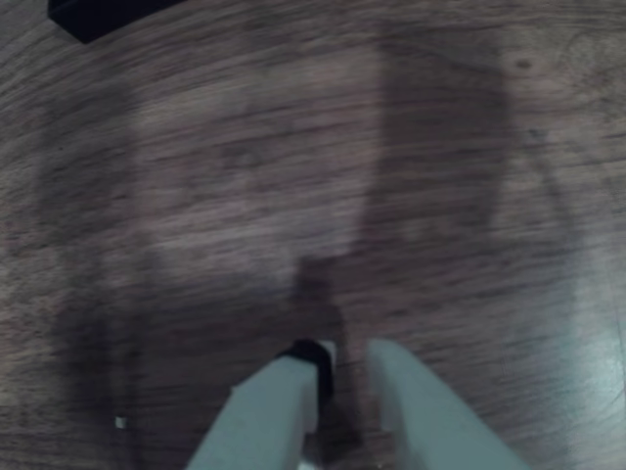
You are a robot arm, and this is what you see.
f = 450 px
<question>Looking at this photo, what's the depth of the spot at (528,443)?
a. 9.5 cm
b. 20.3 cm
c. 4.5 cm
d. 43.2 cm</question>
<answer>c.</answer>
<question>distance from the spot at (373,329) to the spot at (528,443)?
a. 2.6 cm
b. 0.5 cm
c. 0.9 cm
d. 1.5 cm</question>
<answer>a.</answer>
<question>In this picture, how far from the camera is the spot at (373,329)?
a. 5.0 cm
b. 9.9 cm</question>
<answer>a.</answer>
